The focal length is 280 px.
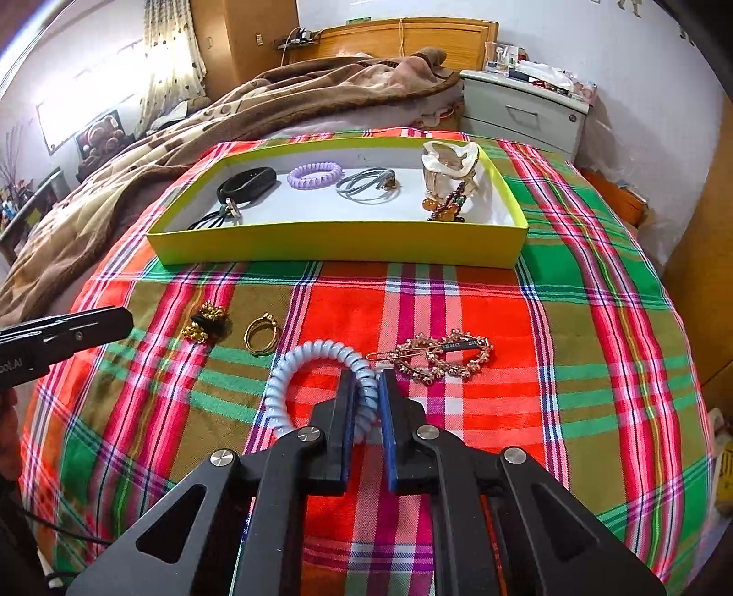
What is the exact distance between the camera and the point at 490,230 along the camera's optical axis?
14.4 centimetres

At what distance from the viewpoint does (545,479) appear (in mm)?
52

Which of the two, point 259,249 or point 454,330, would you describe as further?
point 259,249

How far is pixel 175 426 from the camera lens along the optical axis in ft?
0.376

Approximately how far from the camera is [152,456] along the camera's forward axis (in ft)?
0.337

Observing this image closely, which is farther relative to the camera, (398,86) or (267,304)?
(398,86)

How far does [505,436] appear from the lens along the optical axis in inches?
4.19

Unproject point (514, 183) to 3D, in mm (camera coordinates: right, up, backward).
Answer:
(156, 129, -242)

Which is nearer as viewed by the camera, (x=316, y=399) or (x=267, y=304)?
(x=316, y=399)

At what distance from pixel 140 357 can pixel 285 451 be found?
0.482 feet

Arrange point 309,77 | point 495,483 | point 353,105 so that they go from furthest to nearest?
point 309,77 > point 353,105 > point 495,483

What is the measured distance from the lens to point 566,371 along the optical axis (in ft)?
0.394

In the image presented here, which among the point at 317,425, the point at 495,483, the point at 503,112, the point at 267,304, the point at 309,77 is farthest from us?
the point at 309,77

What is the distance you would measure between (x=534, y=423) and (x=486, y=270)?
99 mm

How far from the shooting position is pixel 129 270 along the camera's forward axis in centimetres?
19.8

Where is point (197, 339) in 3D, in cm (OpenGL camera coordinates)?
(-9.7, -1.8, -14.2)

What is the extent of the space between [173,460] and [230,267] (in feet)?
0.443

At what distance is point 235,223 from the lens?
21.8cm

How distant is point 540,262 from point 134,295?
0.311 m

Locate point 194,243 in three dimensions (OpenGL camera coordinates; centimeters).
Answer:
(-12.2, 4.6, -17.3)

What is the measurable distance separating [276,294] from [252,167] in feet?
0.646

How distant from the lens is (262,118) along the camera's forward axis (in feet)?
1.565

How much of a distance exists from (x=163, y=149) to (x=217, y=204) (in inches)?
27.87
